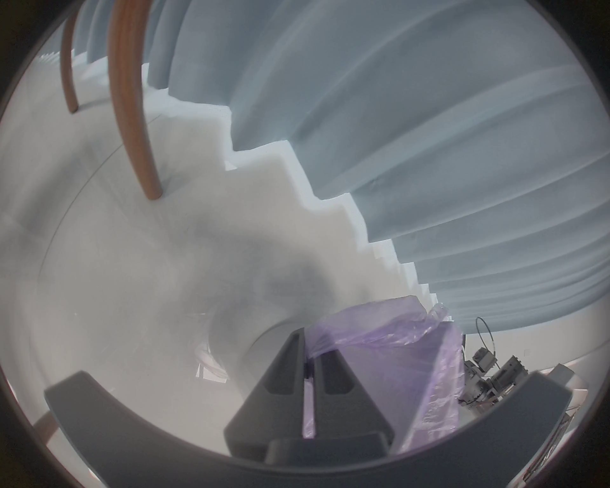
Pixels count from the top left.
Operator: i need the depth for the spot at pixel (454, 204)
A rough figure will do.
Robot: Along the camera's viewing axis, the spot at pixel (454, 204) is 0.25 m out.
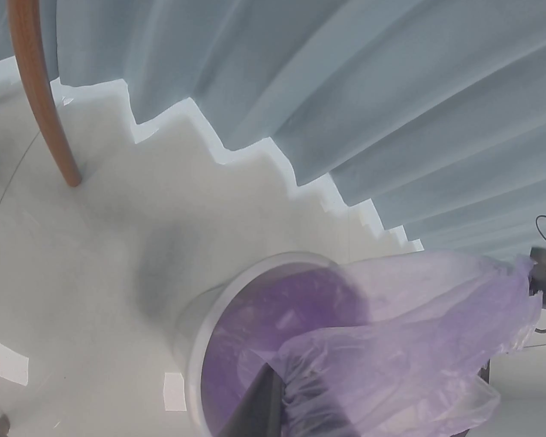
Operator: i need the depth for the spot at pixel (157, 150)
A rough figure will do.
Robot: Along the camera's viewing axis, the spot at pixel (157, 150) is 0.41 m out.
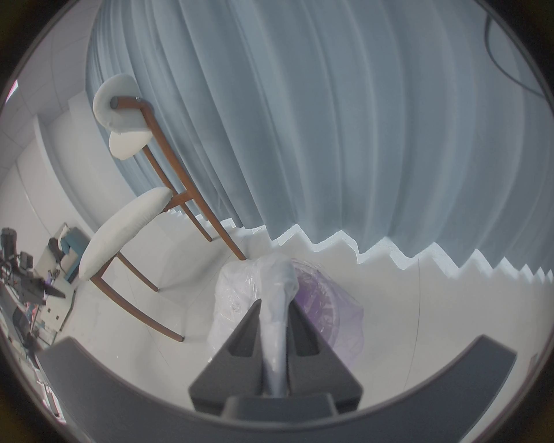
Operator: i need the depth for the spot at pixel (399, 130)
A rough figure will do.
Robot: Along the camera's viewing axis, the spot at pixel (399, 130) is 0.24 m out.
